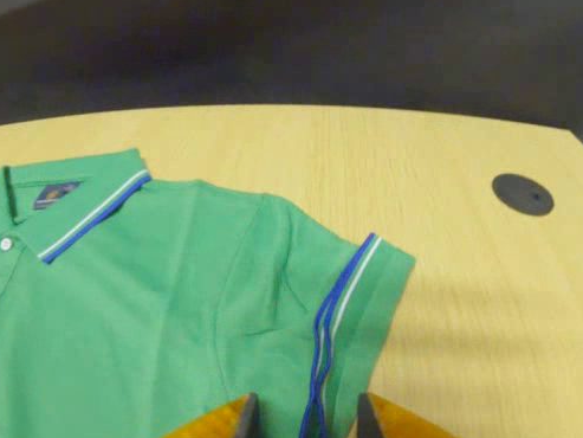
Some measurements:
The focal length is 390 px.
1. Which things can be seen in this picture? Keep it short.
Polo shirt, table, dark round disc, gripper fingers.
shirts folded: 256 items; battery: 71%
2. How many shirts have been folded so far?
256 shirts have been folded so far.
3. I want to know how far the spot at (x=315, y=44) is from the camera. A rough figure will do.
0.36 metres
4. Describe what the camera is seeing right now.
A green polo shirt with blue and white trim on its collar and sleeve lies on a light wood-coloured table. A dark round disc is set into the table on the right, and the area behind the table is black. Two gripper fingers with orange-yellow parts show at the bottom edge.
